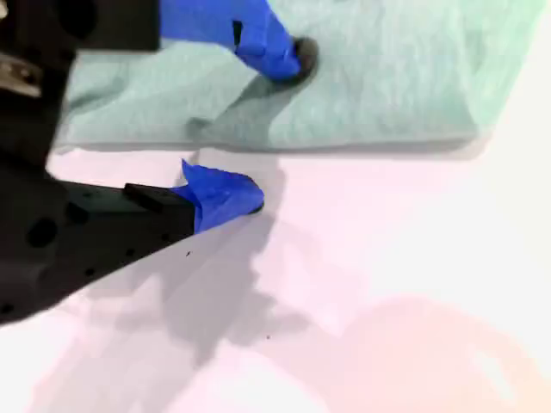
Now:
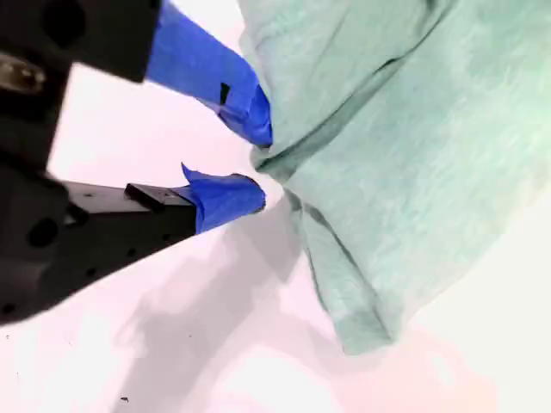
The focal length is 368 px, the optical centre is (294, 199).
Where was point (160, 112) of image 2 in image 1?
out of view
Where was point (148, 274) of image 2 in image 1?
out of view
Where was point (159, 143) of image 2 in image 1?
out of view
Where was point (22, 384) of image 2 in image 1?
out of view
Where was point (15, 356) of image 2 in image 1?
out of view
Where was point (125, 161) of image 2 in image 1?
out of view
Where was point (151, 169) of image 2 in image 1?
out of view
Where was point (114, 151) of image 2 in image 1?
out of view
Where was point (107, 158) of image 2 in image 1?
out of view
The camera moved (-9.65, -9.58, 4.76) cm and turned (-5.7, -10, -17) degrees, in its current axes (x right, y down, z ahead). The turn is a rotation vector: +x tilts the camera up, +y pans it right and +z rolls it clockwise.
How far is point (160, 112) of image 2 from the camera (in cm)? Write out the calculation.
Match in image 1: out of view, so can't triangulate
Depth by eye ≈ 26.2 cm
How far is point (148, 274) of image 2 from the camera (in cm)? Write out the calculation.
Match in image 1: out of view, so can't triangulate
Depth by eye ≈ 22.3 cm
